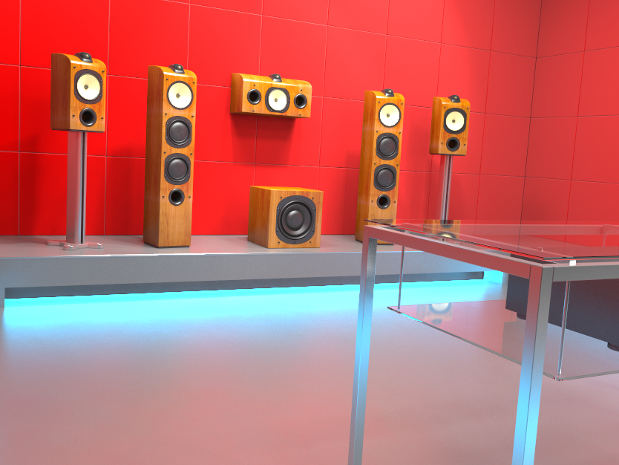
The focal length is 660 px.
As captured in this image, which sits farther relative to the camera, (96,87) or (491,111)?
(491,111)

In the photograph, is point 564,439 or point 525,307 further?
point 564,439

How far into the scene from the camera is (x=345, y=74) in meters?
4.78

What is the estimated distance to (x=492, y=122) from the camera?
5.44 m

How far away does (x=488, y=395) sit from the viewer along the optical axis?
94.5 inches

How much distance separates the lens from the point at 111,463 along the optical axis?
5.65ft

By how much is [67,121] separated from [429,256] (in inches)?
93.2

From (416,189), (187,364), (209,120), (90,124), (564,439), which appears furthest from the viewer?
(416,189)

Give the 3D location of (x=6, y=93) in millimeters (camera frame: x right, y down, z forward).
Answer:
(-1764, -805, 3817)

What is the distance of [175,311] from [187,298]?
0.30 m

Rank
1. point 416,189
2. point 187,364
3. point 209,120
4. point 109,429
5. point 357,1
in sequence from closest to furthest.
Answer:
point 109,429
point 187,364
point 209,120
point 357,1
point 416,189

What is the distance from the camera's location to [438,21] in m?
5.08

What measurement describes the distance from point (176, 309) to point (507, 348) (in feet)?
7.83

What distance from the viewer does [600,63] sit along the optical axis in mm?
4989

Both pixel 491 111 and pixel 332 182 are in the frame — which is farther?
pixel 491 111

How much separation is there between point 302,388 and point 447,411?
511mm

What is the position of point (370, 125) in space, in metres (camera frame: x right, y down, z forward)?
(0.41, -0.72, 4.43)

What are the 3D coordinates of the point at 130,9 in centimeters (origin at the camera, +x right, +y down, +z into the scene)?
(-111, -138, 406)

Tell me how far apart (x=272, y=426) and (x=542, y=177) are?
4.18 meters

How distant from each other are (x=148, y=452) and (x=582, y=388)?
1669 mm

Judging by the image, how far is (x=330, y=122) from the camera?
4779 mm

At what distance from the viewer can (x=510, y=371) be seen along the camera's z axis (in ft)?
8.84

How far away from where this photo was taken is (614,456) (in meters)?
1.95
